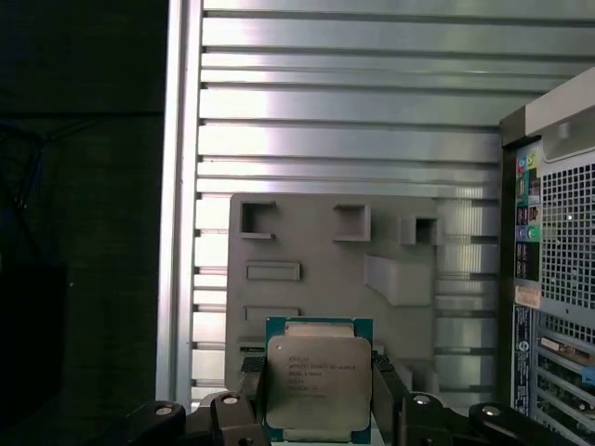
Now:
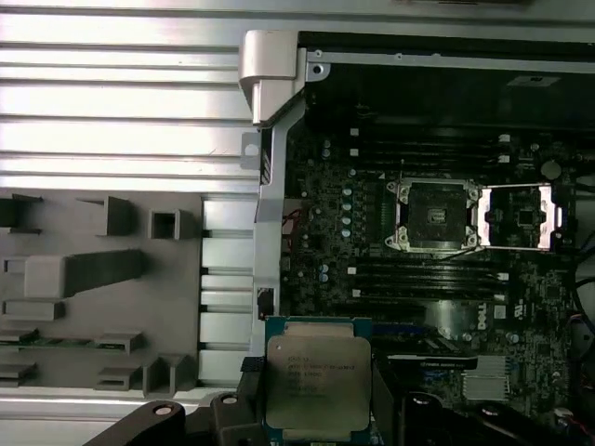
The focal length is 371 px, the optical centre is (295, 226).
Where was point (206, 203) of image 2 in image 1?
[440, 209]
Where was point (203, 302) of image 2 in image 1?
[436, 307]
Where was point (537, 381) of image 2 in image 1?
out of view
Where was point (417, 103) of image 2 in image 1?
out of view
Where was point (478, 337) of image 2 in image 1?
out of view
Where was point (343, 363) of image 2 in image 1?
moved
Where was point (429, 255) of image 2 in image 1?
out of view
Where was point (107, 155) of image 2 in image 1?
[339, 161]
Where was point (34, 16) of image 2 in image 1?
[265, 22]
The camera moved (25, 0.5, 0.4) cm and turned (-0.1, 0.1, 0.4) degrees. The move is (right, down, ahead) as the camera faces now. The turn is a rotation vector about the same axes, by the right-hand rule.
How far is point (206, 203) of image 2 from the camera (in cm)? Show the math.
Match in image 1: (440, 209)
Lens distortion: small
Without the rotation = (440, 209) rotated by (0.1, -0.1, -0.4) degrees = (439, 207)
Disparity in x = 439 − 206 = 233 px
Pixels from centre = 439 − 295 = 144 px
Depth = (focal length × move right − pixels from centre × move ahead) / disparity = (371 × 25 − 144 × 0.4) / 233 = (9275 − 57.6) / 233 = 9217.4 / 233 = 39.6 cm
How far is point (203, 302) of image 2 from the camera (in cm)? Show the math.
Match in image 1: (436, 307)
Lens distortion: small
Without the rotation = (436, 307) rotated by (0.1, -0.1, -0.4) degrees = (436, 305)
Disparity in x = 436 − 203 = 233 px
Pixels from centre = 436 − 295 = 141 px
Depth = (focal length × move right − pixels from centre × move ahead) / disparity = (371 × 25 − 141 × 0.4) / 233 = (9275 − 56.4) / 233 = 9218.6 / 233 = 39.6 cm
